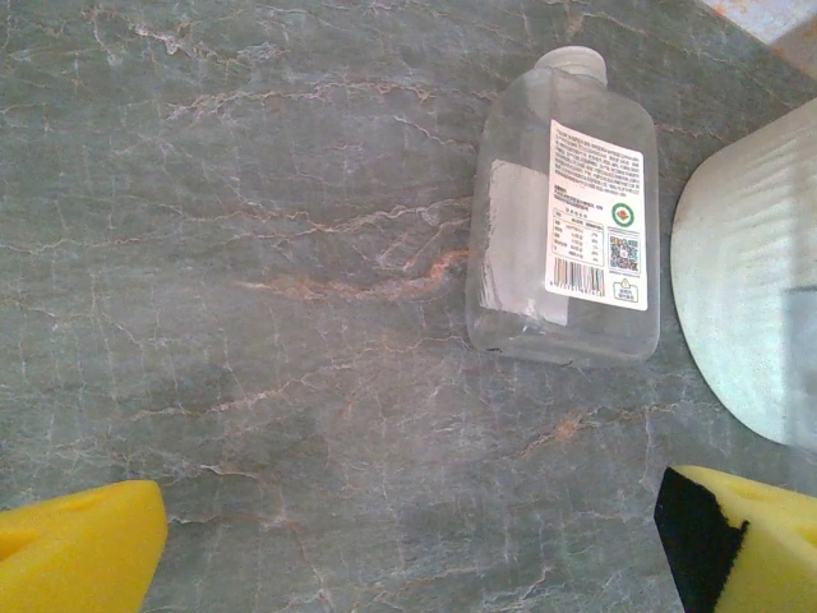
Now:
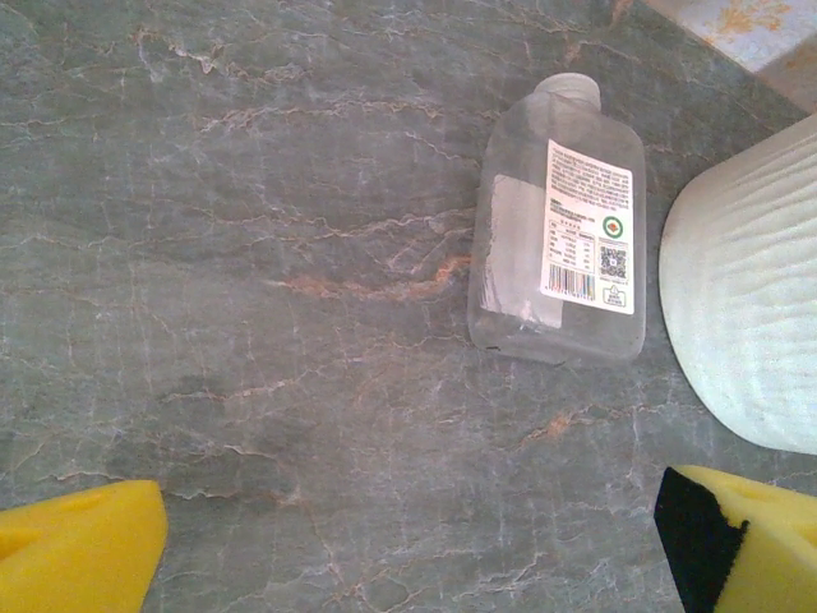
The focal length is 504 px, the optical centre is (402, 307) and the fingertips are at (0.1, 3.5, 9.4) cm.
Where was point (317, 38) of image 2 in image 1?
[294, 14]
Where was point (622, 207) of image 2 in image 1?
[632, 193]
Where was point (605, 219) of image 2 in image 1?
[614, 206]
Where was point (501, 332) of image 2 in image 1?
[502, 333]
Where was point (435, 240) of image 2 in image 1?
[429, 233]
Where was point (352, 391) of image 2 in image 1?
[341, 401]
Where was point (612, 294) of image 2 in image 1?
[623, 288]
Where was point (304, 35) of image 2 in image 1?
[280, 10]
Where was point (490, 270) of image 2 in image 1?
[489, 265]
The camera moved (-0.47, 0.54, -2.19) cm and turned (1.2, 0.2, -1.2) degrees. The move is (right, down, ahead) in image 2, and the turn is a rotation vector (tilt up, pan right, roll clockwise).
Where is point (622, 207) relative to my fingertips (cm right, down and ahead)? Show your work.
Same point in image 1: (632, 193)
Lens distortion: small
With the camera's turn undone = (632, 193) rotated by (-1.2, -0.2, 1.2) degrees = (631, 209)
Parallax in x = 631 - 622 = 9 px, too small to triangulate
Depth by eye ~ 27.3 cm
Right of the camera = (x - centre x) * depth / focal length = (622 - 402) * 27.3 / 504 = 11.9 cm
Down from the camera = (y - centre y) * depth / focal length = (207 - 307) * 27.3 / 504 = -5.4 cm
From the fingertips = (right, down, depth) - fingertips = (11.9, -5.4, 27.3) - (0.1, 3.5, 9.4) = (11.8, -8.9, 17.9) cm
Between the fingers? no
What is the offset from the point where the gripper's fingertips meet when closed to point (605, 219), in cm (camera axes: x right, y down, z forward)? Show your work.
Same point in image 1: (614, 206)
Lens distortion: small
With the camera's turn undone = (614, 206) rotated by (-1.2, -0.2, 1.2) degrees = (613, 221)
Parallax in x = 613 - 605 = 8 px, too small to triangulate
Depth by eye ~ 26.8 cm
Right of the camera ~ 10.9 cm
Down from the camera ~ -4.8 cm
From the fingertips = (right, down, depth) - fingertips = (10.9, -4.8, 26.8) - (0.1, 3.5, 9.4) = (10.8, -8.3, 17.4) cm
Between the fingers? no
